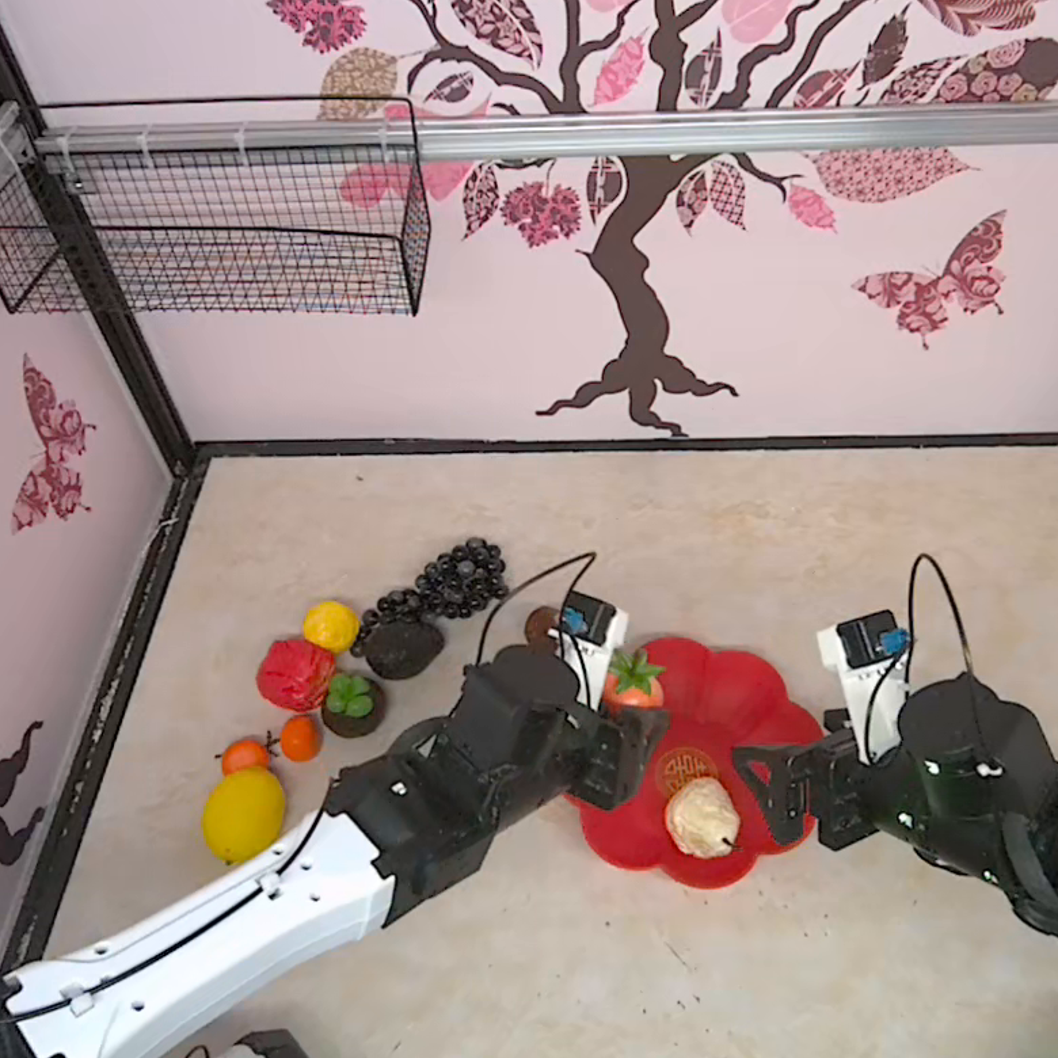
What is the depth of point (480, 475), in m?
1.210
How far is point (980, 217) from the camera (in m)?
1.063
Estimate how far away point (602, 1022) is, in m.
0.816
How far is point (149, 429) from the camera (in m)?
1.199
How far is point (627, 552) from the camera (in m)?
1.129
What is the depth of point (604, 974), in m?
0.840
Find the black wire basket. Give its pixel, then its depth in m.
(82, 233), 1.002 m
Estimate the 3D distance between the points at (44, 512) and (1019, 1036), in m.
1.020
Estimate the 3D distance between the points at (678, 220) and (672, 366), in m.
0.197
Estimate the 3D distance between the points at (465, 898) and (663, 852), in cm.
18.7
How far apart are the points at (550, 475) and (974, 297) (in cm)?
54.3
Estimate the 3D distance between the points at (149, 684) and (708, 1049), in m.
0.658
